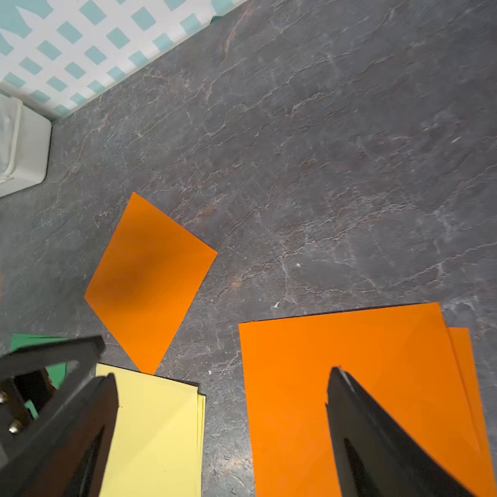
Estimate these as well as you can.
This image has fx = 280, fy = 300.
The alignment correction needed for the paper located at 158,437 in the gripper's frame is eight centimetres left and twenty-eight centimetres down.
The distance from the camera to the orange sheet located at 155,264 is forty-one centimetres.
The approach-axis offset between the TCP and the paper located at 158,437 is fifteen centimetres.
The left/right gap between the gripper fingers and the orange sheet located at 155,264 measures nine centimetres left.
